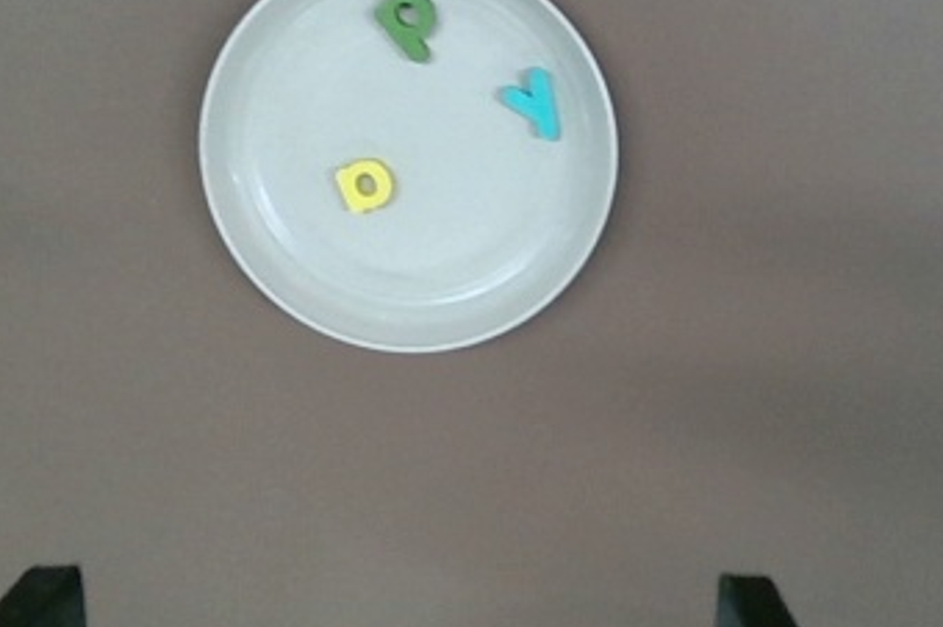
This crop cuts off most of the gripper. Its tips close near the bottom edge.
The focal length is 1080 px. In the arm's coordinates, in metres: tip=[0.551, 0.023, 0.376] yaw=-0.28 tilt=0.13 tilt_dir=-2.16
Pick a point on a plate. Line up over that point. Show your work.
Plate: at (409, 120)
Spot straight below the gripper: (482, 143)
Offset right in the picture ≈ -0.036 m
Offset up in the picture ≈ 0.012 m
Picture right, in the arm's axes = (cos(yaw), sin(yaw)) = (cos(-0.28), sin(-0.28)) = (0.961, -0.276)
Picture up, in the arm's axes = (-sin(yaw), cos(yaw)) = (0.276, 0.961)
Move = offset right × picture right + offset up × picture up = -0.036 × (0.961, -0.276) + 0.012 × (0.276, 0.961) = (-0.031, 0.021) m
Target = tip + move = (0.551, 0.023) + (-0.031, 0.021) = (0.520, 0.044) m
Length of the move = √((-0.031)² + 0.021²) = 0.037 m
Lined up already (within 0.02 m)? 0.037 ≥ 0.02, so no
